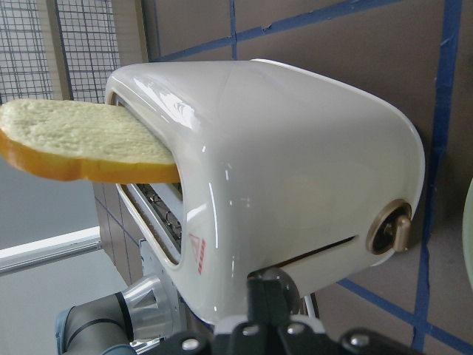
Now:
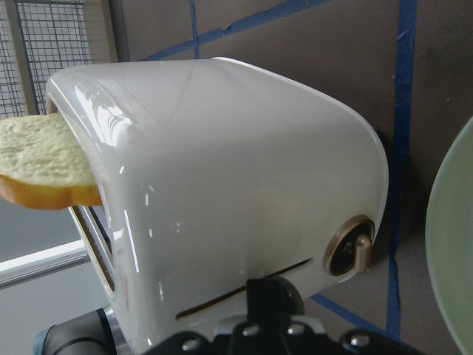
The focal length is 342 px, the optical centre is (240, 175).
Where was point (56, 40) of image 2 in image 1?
[86, 31]
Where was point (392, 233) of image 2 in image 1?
[425, 222]
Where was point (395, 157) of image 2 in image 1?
[432, 152]
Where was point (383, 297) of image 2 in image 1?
[413, 282]
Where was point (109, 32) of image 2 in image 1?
[140, 25]
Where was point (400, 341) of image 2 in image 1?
[426, 322]
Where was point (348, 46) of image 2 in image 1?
[392, 49]
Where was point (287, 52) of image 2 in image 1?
[330, 52]
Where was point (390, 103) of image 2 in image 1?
[431, 103]
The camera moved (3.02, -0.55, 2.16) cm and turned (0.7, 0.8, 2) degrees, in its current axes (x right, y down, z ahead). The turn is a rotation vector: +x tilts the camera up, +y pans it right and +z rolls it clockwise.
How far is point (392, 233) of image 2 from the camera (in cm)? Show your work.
Same point in image 1: (425, 222)
Lens distortion: small
Corrected for the turn = (425, 222) rotated by (-0.7, -0.8, -2) degrees = (421, 220)
Shift in x = 421 - 392 = 29 px
Pixels from centre = 421 - 240 = 181 px
Depth = (focal length * move right - pixels from centre * move ahead) / shift = (342 * 3.02 - 181 * 2.16) / 29 = (1032.84 - 390.96) / 29 = 641.88 / 29 = 22.1 cm
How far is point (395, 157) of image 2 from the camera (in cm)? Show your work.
Same point in image 1: (432, 152)
Lens distortion: small
Corrected for the turn = (432, 152) rotated by (-0.7, -0.8, -2) degrees = (425, 150)
Shift in x = 425 - 395 = 30 px
Pixels from centre = 425 - 240 = 185 px
Depth = (focal length * move right - pixels from centre * move ahead) / shift = (342 * 3.02 - 185 * 2.16) / 30 = (1032.84 - 399.6) / 30 = 633.24 / 30 = 21.1 cm
